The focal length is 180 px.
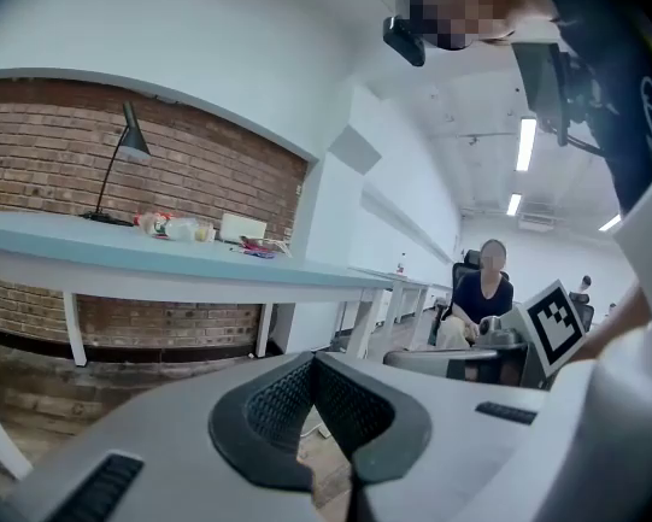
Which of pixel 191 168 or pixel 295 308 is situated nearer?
pixel 191 168

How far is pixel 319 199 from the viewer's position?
109.0 cm

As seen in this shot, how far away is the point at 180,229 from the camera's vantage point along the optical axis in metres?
0.308

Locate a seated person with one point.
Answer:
(486, 291)

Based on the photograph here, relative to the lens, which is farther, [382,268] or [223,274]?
[382,268]

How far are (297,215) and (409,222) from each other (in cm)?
166.9

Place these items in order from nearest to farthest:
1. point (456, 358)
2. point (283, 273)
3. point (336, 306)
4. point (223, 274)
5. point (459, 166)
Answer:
point (456, 358) < point (223, 274) < point (283, 273) < point (336, 306) < point (459, 166)

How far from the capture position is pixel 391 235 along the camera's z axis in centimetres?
214.1

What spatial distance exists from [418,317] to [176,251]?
1997 millimetres

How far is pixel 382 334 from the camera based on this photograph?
4.059ft

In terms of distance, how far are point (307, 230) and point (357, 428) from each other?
1.067 meters

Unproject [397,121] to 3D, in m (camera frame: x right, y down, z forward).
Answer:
(0.848, -1.622, 1.756)

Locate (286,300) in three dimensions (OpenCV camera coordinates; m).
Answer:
(-0.076, 0.077, 0.340)

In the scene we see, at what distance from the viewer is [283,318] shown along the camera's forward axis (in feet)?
3.725

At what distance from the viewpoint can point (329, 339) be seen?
133.2 centimetres

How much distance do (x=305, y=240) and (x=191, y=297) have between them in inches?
35.11

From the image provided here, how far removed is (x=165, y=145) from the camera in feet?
1.987

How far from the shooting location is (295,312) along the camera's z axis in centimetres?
107.9
